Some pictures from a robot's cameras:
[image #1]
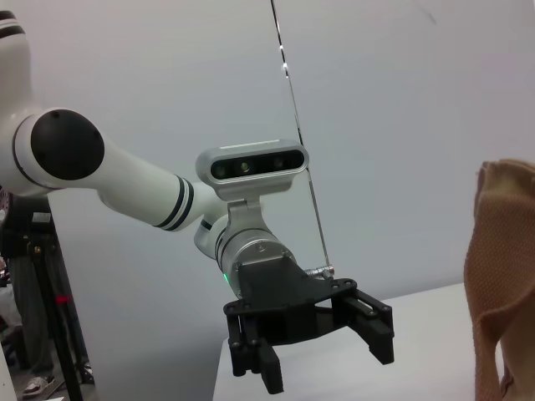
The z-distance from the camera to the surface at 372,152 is 83 centimeters.
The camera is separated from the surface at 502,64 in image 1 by 83 centimeters.
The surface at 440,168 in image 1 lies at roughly 84 centimeters from the camera.
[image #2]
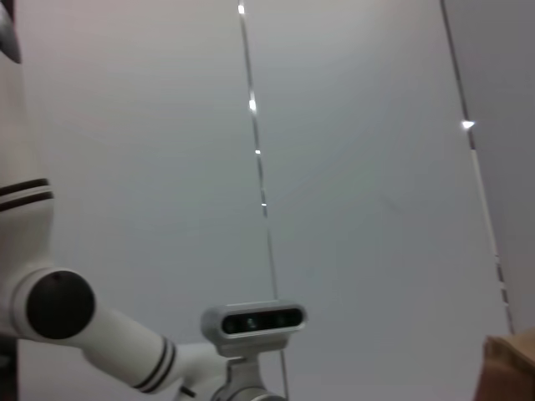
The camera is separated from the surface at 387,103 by 98 centimeters.
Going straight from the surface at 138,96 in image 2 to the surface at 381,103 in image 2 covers 46 centimeters.
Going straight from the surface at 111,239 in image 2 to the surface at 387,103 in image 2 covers 57 centimeters.
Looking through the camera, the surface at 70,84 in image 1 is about 80 centimeters away.
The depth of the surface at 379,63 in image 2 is 100 centimeters.
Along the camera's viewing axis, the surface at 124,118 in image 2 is 91 centimeters out.
